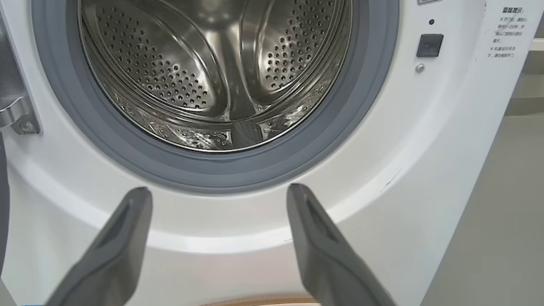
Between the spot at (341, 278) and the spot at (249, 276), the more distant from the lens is the spot at (249, 276).
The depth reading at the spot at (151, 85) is 71.4 cm.
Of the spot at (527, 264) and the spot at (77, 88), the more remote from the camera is the spot at (527, 264).
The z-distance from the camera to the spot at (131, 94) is 72.0 cm.
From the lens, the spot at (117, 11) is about 62.9 cm away.
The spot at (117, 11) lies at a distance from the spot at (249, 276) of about 54.0 cm.
